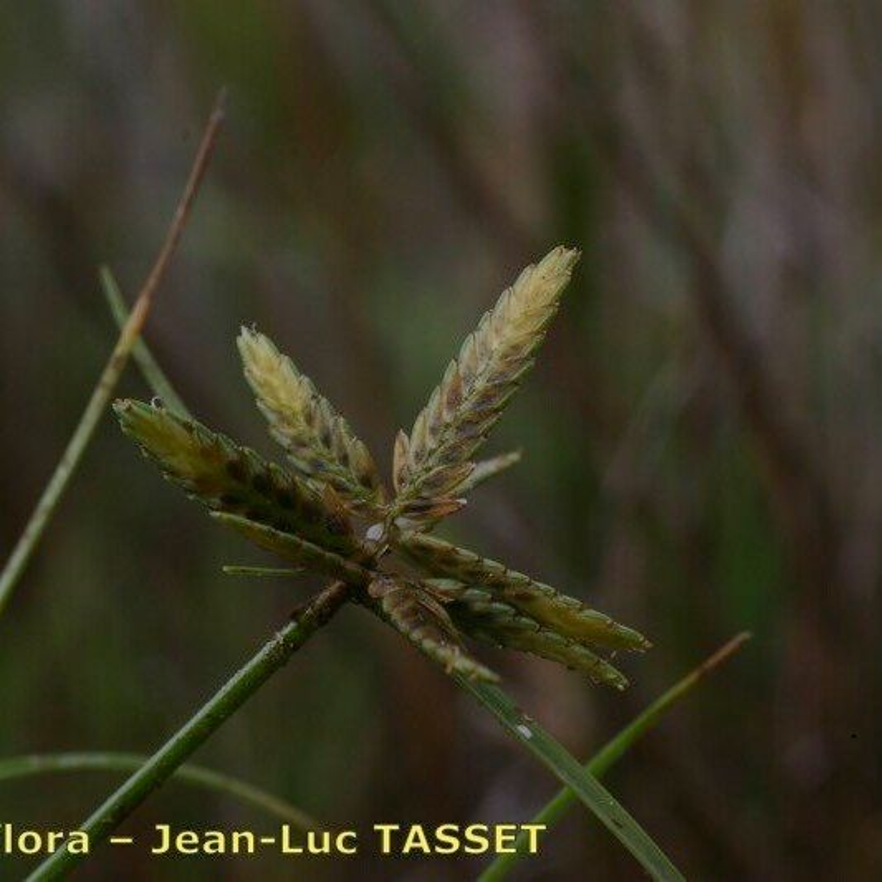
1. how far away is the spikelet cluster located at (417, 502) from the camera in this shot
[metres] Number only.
0.079
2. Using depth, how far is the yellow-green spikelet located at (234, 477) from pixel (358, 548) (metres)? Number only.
0.006
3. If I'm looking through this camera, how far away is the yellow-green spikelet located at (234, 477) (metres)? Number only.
0.075
